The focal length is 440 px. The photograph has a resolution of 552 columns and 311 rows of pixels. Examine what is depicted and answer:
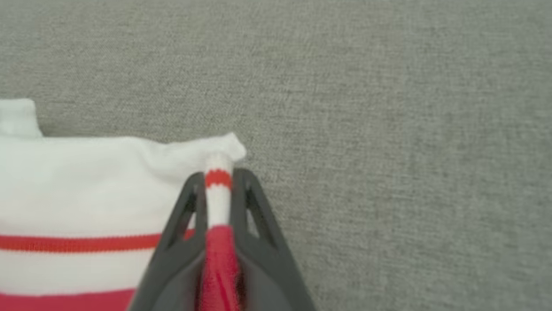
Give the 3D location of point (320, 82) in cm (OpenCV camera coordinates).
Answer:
(1.6, -2.7, 16.6)

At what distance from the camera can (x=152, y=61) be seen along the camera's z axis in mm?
183

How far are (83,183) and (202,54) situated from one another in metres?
0.083

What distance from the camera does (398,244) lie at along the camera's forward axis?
0.122 m

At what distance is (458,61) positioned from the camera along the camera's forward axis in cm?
16.9

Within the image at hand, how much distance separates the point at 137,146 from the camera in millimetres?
131

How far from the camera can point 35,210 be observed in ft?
0.391

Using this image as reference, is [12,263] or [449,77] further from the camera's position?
[449,77]

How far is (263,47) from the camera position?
0.184m

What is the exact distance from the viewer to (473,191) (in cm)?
13.2

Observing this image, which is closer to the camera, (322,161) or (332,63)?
(322,161)

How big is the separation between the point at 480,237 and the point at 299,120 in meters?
0.063

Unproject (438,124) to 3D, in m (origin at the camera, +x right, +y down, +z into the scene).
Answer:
(0.051, -0.010, 0.149)

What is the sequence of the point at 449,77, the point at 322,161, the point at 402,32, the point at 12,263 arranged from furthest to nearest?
the point at 402,32, the point at 449,77, the point at 322,161, the point at 12,263

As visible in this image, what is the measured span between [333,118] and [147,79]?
0.078 m

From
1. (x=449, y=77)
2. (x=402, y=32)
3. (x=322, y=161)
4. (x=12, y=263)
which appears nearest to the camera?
(x=12, y=263)

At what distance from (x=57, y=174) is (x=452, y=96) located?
0.431ft

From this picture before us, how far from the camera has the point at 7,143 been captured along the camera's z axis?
128mm

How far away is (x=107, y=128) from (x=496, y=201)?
0.418 ft

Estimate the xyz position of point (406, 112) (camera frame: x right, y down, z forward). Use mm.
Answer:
(42, -14, 153)

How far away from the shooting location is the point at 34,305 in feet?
0.358

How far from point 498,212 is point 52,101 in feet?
0.530

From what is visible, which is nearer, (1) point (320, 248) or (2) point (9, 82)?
(1) point (320, 248)
